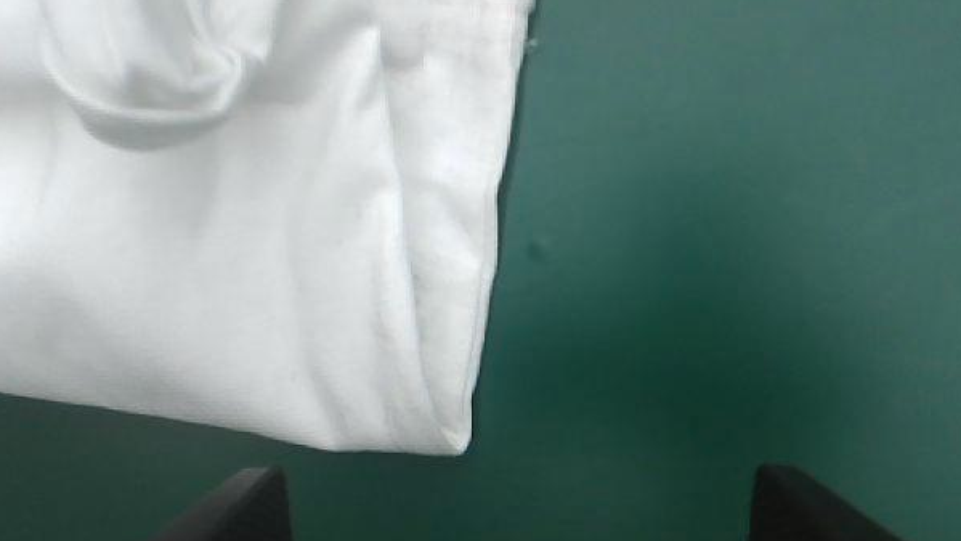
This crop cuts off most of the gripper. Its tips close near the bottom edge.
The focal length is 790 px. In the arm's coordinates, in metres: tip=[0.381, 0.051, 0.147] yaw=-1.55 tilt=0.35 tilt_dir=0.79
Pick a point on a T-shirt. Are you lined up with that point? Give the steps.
T-shirt: pixel (233, 239)
Spot straight below the gripper: (581, 415)
Gap right in the picture ~ -0.085 m
Gap up in the picture ~ 0.040 m
Picture right, in the arm's axes = (cos(yaw), sin(yaw)) = (cos(-1.55), sin(-1.55)) = (0.021, -1.000)
Picture up, in the arm's axes = (-sin(yaw), cos(yaw)) = (1.000, 0.021)
Move = gap right * picture right + gap up * picture up = -0.085 * (0.021, -1.000) + 0.040 * (1.000, 0.021) = (0.038, 0.086) m
Goal = tip + move = (0.381, 0.051) + (0.038, 0.086) = (0.419, 0.137) m
Distance to move = sqrt(0.038**2 + 0.086**2) = 0.094 m
Lined up (within 0.02 m)? 0.094 >= 0.02, so no
